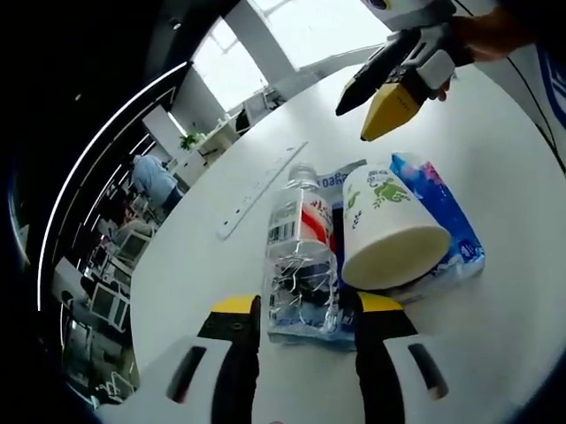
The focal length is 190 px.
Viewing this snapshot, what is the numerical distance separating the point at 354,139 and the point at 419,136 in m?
0.129

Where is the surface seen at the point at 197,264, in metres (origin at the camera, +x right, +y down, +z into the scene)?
(-0.204, 0.094, 0.319)

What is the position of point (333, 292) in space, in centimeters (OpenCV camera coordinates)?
(2.5, 5.8, 13.4)

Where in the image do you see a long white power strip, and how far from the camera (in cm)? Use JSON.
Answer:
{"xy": [256, 190], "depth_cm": 38.3}

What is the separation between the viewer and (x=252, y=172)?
0.458 m

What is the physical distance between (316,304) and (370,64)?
237 millimetres

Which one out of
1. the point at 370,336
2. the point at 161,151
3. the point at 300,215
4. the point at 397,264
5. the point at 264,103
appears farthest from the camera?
the point at 161,151

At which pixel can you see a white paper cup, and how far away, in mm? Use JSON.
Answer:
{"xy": [389, 231], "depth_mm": 85}

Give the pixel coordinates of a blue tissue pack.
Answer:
[455,240]

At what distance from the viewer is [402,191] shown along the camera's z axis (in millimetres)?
106

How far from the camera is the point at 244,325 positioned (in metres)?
0.074

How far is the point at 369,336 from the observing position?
0.211 ft

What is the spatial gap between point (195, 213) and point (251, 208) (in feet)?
0.893

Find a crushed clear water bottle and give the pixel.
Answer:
(301,256)

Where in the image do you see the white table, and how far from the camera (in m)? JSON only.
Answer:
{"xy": [203, 265], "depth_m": 0.306}

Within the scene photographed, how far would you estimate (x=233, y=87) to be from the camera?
9.320 ft

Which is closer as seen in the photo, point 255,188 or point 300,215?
point 300,215

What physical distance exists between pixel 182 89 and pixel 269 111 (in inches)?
139.74

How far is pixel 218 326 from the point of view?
71mm

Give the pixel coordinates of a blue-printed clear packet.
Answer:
[338,184]

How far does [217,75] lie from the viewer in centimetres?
270.7

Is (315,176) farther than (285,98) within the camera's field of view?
No

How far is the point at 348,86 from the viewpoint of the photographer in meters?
0.160
